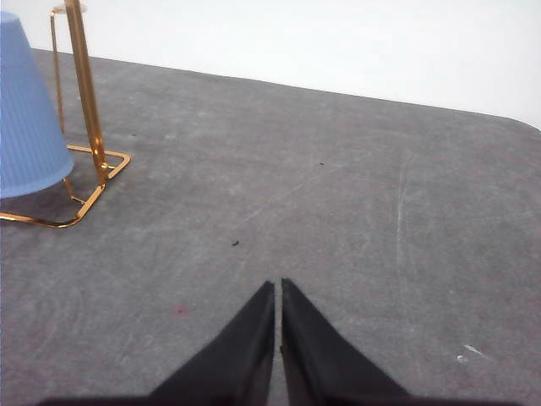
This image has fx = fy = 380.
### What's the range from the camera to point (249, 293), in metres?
0.271 metres

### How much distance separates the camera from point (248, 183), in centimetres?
39.5 centimetres

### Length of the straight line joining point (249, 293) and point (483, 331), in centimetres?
16.5 centimetres

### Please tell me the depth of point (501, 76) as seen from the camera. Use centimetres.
63.9 centimetres

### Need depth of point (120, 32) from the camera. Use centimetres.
66.2 centimetres

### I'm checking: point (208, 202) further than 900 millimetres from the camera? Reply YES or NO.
NO

